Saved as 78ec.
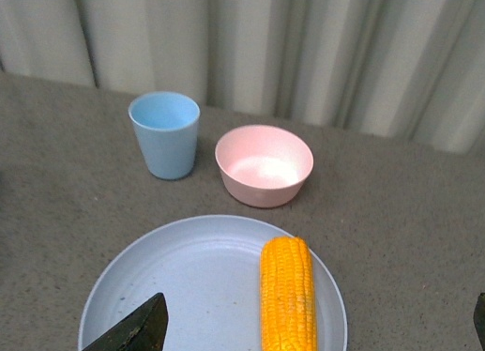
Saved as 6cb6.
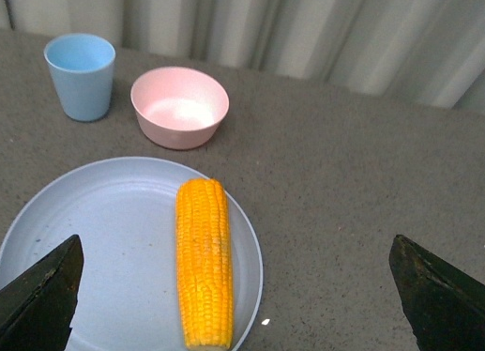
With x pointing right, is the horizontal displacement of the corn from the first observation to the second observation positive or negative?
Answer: negative
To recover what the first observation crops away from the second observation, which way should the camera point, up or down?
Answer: down
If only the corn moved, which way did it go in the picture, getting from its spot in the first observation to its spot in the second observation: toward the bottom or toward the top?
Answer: toward the top
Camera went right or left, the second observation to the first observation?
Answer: left
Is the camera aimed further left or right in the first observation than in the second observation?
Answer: left
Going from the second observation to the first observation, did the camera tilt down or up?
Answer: up
